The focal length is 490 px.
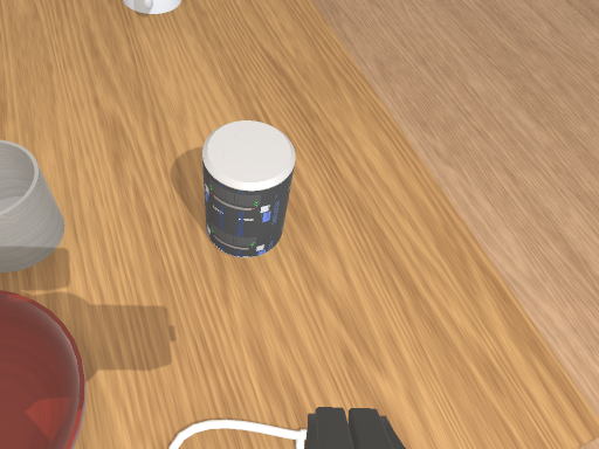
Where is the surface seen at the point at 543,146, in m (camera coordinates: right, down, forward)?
(0.818, -0.261, 1.638)

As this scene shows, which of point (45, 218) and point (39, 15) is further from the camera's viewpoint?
point (39, 15)

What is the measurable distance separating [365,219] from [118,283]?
0.24 meters

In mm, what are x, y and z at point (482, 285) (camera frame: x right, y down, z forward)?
(177, 60, 473)

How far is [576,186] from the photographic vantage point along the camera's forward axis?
5.094 ft

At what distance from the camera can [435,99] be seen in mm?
1703

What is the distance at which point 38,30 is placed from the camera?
1.963ft

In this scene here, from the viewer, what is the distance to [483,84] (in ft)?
5.86

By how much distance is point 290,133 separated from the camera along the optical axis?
0.56 meters

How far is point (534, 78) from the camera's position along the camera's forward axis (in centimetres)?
184.5

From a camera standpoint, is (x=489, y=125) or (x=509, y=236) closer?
(x=509, y=236)

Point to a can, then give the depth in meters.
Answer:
[247,186], 0.368 meters

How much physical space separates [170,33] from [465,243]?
17.59 inches

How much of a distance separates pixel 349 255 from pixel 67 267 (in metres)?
0.26

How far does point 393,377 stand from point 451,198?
113.1 centimetres

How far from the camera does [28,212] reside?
38.4 centimetres

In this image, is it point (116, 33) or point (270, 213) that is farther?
point (116, 33)

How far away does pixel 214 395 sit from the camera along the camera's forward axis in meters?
0.39
